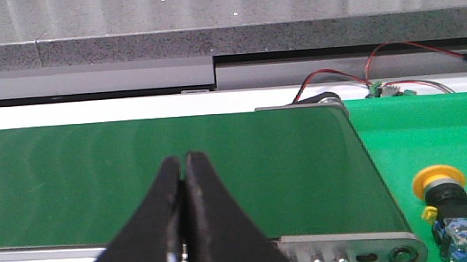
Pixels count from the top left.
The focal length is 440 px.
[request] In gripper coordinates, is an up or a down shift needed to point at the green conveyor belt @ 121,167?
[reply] Down.
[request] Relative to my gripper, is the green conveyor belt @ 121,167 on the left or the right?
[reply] Left.
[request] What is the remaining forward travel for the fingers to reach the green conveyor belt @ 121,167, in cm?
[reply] ~19.3 cm.
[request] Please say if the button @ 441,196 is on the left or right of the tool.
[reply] Right.
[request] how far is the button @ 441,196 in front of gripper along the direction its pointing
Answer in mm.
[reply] ~185 mm.
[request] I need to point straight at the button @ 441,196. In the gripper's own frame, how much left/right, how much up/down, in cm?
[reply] Right by 19.5 cm / down by 13.9 cm.
